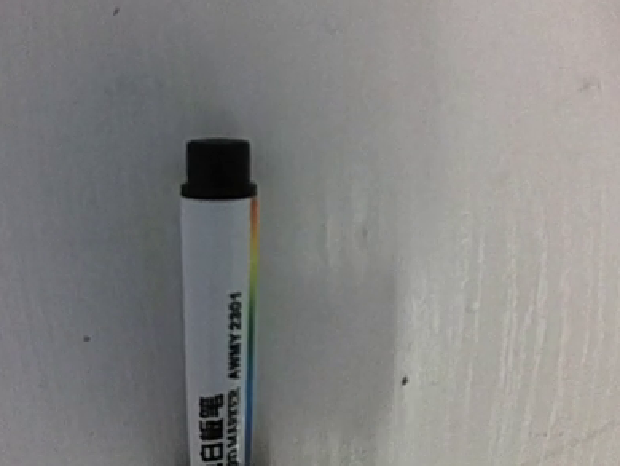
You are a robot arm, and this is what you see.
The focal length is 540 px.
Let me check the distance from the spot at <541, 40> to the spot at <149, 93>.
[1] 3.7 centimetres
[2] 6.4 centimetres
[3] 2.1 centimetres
2
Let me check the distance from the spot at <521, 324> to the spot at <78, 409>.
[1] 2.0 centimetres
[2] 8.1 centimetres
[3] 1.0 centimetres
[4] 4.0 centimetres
2
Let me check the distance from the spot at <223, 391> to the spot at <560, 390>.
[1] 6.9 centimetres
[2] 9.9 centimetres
1
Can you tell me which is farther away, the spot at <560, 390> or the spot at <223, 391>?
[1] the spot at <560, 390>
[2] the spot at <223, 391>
1
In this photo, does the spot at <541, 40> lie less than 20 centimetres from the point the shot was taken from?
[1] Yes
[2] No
1
